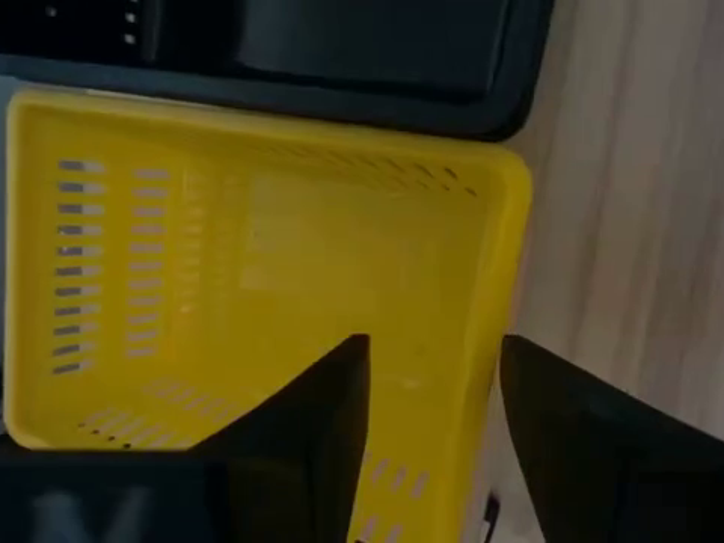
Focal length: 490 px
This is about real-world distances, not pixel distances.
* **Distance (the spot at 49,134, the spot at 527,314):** 17 centimeters
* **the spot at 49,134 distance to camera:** 16 centimeters
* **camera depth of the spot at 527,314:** 18 centimeters
